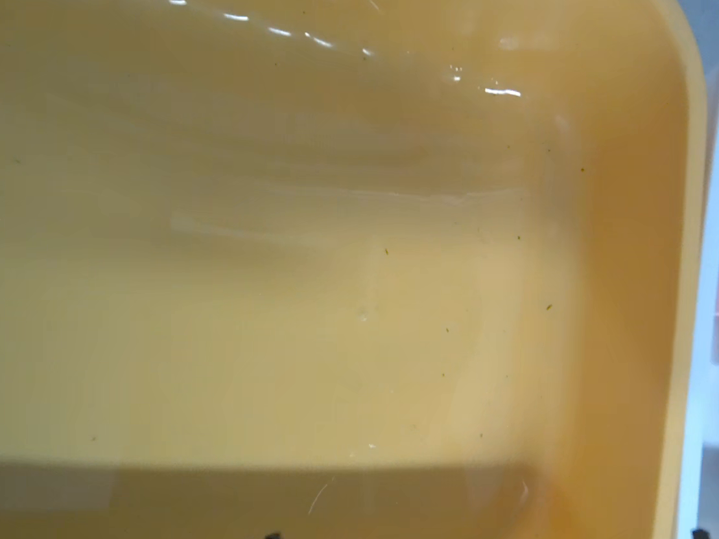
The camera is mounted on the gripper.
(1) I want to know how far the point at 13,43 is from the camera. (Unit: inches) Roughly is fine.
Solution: The camera is 8 in from the point at 13,43.
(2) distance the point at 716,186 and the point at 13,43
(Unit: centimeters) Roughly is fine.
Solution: About 25 cm, straight-line.
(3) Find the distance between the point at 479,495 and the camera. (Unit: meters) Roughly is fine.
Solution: Estimated at 0.18 m.
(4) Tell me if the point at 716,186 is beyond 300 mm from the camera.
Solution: No
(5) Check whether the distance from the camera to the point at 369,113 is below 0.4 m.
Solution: Yes
